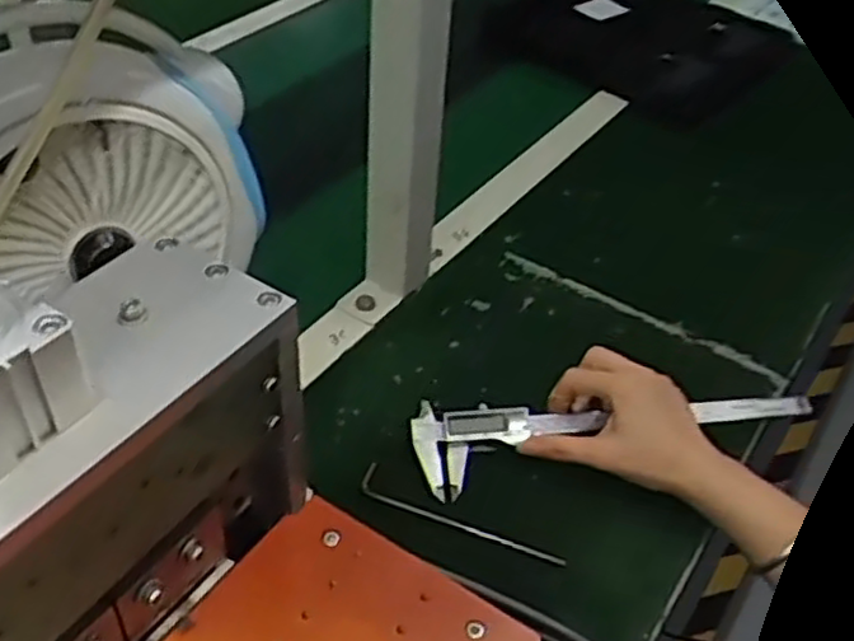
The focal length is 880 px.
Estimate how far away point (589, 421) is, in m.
0.627
